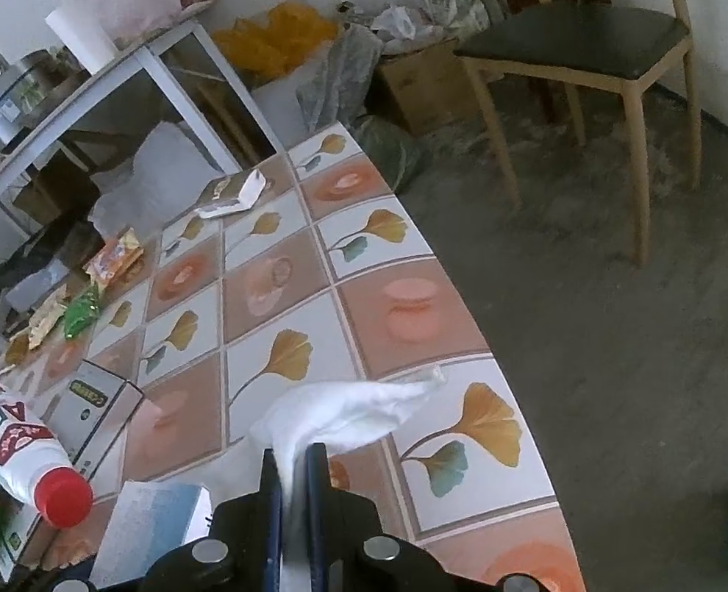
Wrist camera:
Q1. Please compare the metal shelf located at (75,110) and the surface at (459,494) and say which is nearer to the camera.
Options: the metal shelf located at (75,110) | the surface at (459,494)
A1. the surface at (459,494)

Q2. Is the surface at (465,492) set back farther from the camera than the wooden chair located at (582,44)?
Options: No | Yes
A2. No

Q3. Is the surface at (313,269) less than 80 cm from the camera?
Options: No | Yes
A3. Yes

